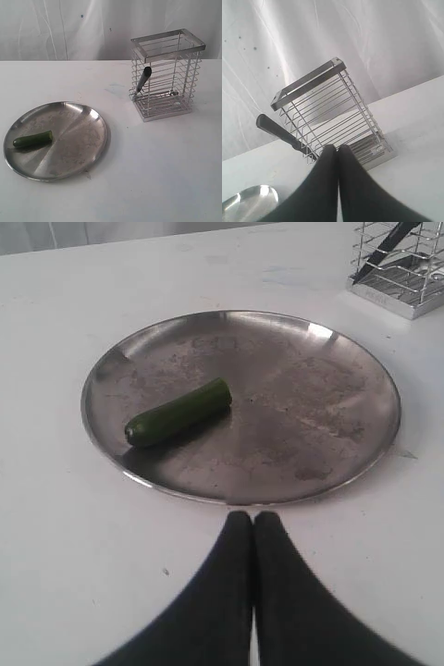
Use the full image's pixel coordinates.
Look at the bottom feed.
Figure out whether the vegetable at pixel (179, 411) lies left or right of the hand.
Left.

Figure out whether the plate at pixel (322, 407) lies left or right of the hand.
Right.

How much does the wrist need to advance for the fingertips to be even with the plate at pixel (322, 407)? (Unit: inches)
Approximately 10.3 in.

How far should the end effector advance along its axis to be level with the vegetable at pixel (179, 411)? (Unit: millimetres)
Approximately 224 mm.

